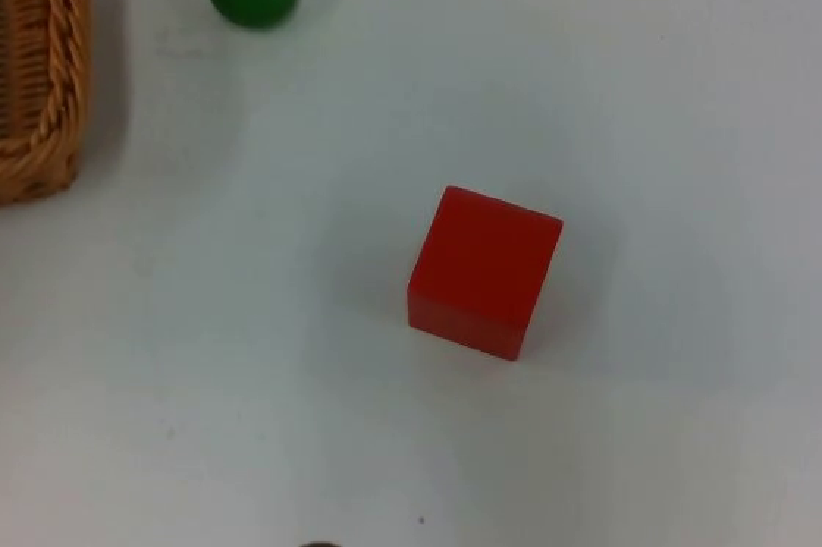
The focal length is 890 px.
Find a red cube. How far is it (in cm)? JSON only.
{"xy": [483, 270], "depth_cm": 34.1}
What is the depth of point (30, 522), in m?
0.37
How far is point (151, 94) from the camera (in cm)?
42.5
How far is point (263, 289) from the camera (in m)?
0.39
